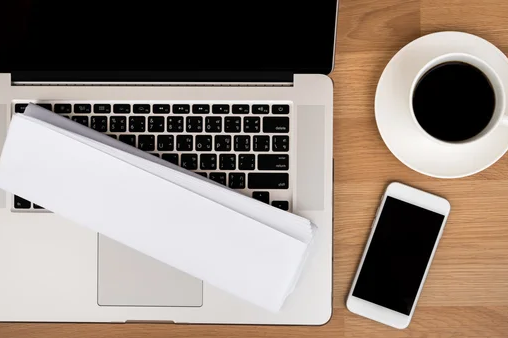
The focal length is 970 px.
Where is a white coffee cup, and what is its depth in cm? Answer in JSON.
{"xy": [495, 84], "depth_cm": 91.0}
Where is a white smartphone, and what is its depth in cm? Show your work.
Pixel: (398, 255)
Edges: (375, 320), (420, 190)
Apparent size = sqrt((420 - 375)**2 + (320 - 190)**2) = 138 px
True size ~ 13.8 cm
Depth = focal length * true size / apparent size = 970 * 13.8 / 138 = 97.0 cm
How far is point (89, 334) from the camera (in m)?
0.99
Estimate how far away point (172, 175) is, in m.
0.94
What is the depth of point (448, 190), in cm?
97.3
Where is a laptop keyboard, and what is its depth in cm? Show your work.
Pixel: (199, 141)
Edges: (13, 107), (289, 157)
Apparent size = sqrt((289 - 13)**2 + (157 - 107)**2) = 280 px
True size ~ 27.8 cm
Depth = focal length * true size / apparent size = 970 * 27.8 / 280 = 96.3 cm
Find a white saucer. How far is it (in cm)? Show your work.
Pixel: (414, 136)
Edges: (437, 33), (446, 177)
Apparent size = sqrt((446 - 437)**2 + (177 - 33)**2) = 144 px
True size ~ 14.2 cm
Depth = focal length * true size / apparent size = 970 * 14.2 / 144 = 95.7 cm
